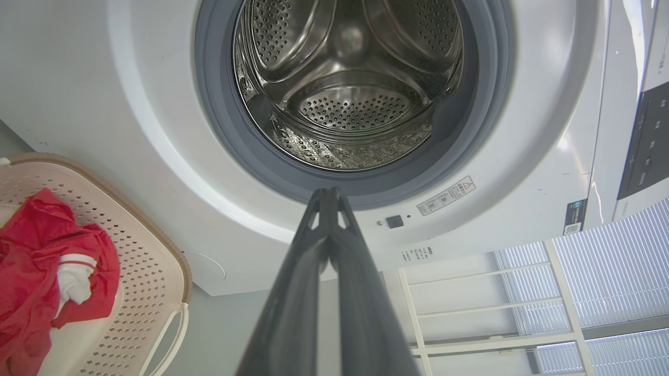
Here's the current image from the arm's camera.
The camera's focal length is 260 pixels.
Is the surface at (77,157) in front of the surface at (309,39), as seen from the camera? Yes or no?
Yes.

depth of the surface at (512,315)
In cm, please. Round it. Number only.
204

How far into the scene is the surface at (459,321), counting from the camera? In cm, please. Round it. Number only.
216

Could you check which is nearer to the camera, the surface at (263,58) or the surface at (249,168)?
surface at (249,168)

